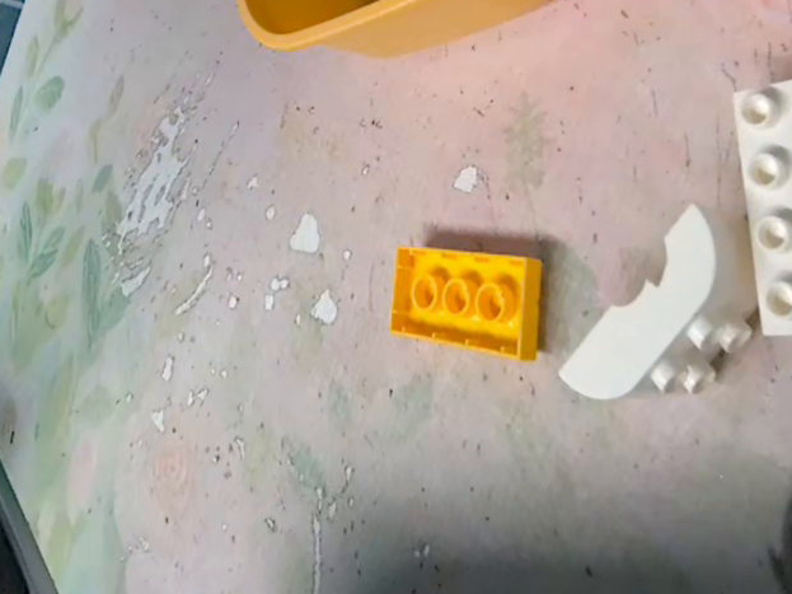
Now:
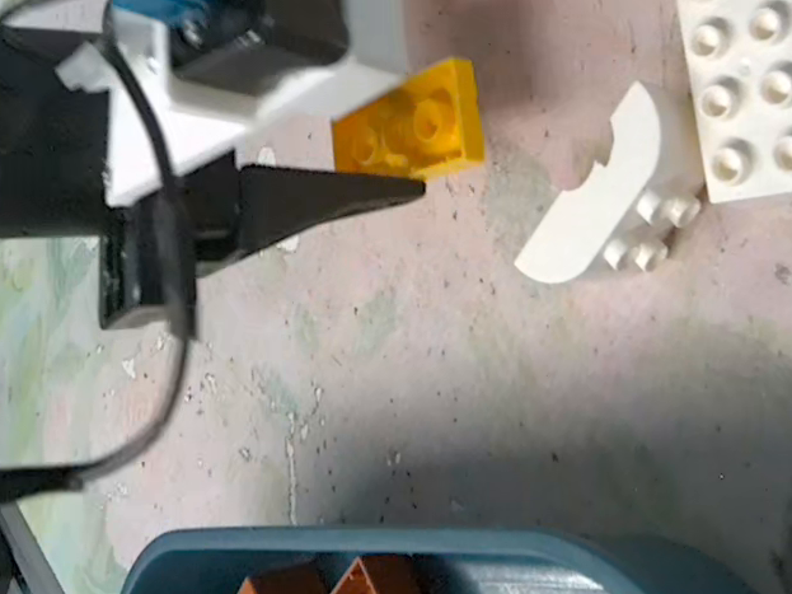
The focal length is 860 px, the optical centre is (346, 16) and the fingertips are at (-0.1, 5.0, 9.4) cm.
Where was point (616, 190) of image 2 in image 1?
[667, 312]
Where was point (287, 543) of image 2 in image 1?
out of view
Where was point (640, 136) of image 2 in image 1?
[694, 262]
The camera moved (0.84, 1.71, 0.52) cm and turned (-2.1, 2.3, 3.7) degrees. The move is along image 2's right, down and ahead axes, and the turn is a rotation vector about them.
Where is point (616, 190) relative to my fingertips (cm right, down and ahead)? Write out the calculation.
Same point in image 1: (667, 312)
Lens distortion: small, but non-square pixels can throw off triangulation
Estimated depth ≈ 23.7 cm
Right of the camera ≈ 7.4 cm
Down from the camera ≈ 4.5 cm
Offset = (right, down, depth) - fingertips = (7.4, 4.5, 23.7) - (-0.1, 5.0, 9.4) = (7.5, -0.5, 14.3) cm
Would the fingertips close on that exact spot? no
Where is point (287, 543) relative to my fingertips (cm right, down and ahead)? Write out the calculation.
Same point in image 1: out of view, so can't triangulate
Estimated depth ≈ 25.7 cm
Right of the camera ≈ -1.8 cm
Down from the camera ≈ 14.7 cm
Offset = (right, down, depth) - fingertips = (-1.8, 14.7, 25.7) - (-0.1, 5.0, 9.4) = (-1.7, 9.7, 16.3) cm
Would the fingertips close on that exact spot? no
